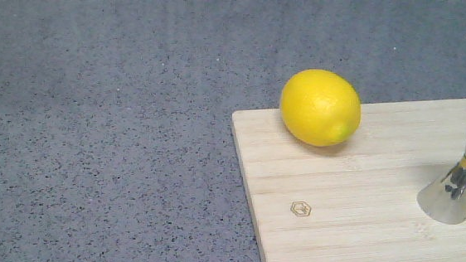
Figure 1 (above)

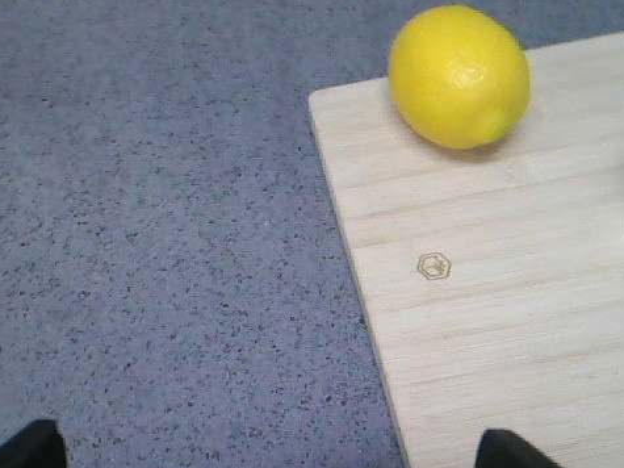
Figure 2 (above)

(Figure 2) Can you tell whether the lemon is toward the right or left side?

right

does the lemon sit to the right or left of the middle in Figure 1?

right

